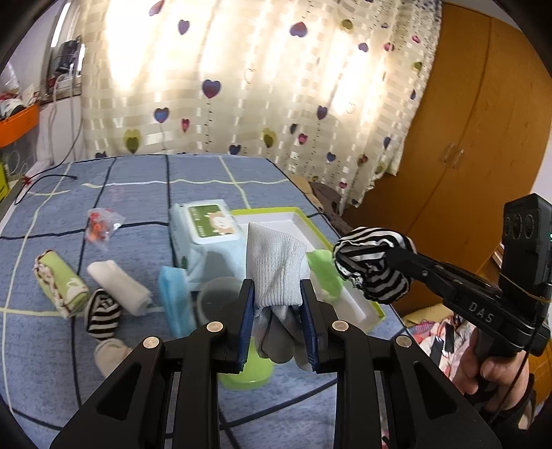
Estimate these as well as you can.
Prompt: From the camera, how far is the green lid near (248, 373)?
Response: ~157 mm

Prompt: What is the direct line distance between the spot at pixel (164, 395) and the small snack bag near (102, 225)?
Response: ~320 mm

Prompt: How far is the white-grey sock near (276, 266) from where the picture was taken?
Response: ~107 mm

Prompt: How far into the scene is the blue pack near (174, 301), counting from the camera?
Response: ~205 mm

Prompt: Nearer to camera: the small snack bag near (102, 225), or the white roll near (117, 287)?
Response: the white roll

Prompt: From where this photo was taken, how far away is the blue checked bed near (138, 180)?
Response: ~409 mm

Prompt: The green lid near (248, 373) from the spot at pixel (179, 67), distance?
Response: ~691 mm

